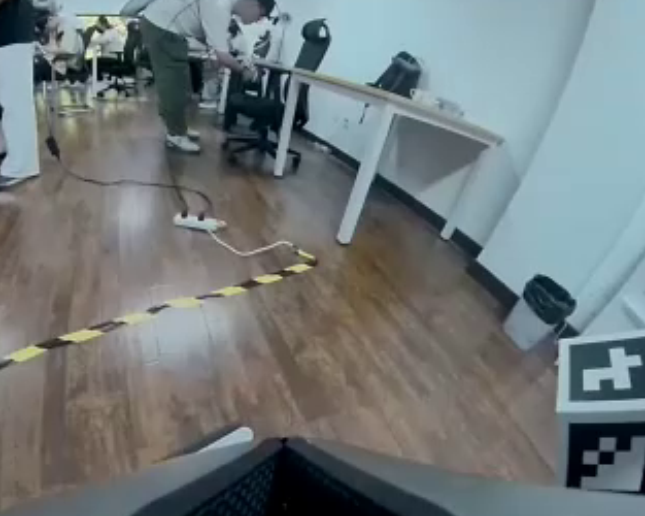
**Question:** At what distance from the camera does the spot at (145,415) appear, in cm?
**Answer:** approx. 63.7 centimetres

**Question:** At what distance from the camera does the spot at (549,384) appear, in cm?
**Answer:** approx. 120.9 centimetres

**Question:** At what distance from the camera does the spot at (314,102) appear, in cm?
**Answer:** approx. 340.6 centimetres

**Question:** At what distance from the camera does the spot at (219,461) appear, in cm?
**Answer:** approx. 7.9 centimetres

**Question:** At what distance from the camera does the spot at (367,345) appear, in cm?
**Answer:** approx. 109.2 centimetres

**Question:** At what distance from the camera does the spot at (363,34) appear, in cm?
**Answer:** approx. 263.3 centimetres

